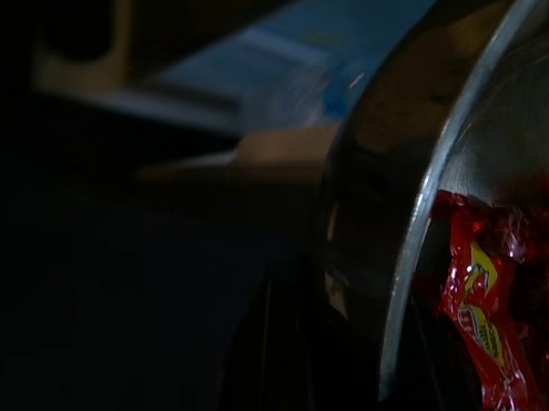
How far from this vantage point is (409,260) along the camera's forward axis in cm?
6.6

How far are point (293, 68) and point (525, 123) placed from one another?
0.526m

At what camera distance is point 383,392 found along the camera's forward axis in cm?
6.9

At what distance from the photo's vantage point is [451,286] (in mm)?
137

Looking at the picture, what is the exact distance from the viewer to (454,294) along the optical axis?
0.138 m

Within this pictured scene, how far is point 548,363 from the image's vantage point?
0.143 m

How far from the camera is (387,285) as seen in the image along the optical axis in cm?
6.7

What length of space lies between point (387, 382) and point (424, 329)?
0.035 ft

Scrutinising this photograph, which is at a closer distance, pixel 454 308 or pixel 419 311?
pixel 419 311

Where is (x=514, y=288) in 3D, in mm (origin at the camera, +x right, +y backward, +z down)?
(79, -146, 27)

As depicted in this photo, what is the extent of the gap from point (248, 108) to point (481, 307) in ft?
2.429

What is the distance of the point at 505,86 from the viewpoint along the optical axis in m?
0.134

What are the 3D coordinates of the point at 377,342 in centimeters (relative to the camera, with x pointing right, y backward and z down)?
(1.6, -6.9, 2.1)

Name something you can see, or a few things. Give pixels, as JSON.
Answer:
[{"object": "polished metal bowl", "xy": [453, 146]}]

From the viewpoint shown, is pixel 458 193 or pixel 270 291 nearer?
pixel 270 291

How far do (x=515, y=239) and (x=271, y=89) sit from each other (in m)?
0.632

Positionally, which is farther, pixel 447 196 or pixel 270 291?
pixel 447 196

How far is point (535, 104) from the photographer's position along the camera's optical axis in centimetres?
13.9
